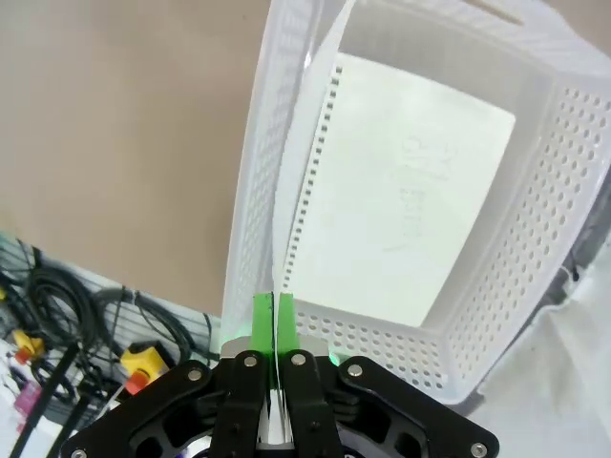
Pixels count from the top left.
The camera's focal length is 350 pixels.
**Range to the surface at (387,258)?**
about 11.2 in

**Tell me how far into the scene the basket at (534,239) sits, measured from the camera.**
about 8.3 in

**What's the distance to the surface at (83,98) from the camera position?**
about 9.6 in

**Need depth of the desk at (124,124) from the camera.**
about 10.0 in

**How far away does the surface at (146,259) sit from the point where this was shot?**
about 12.6 in

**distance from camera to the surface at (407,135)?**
about 9.2 in

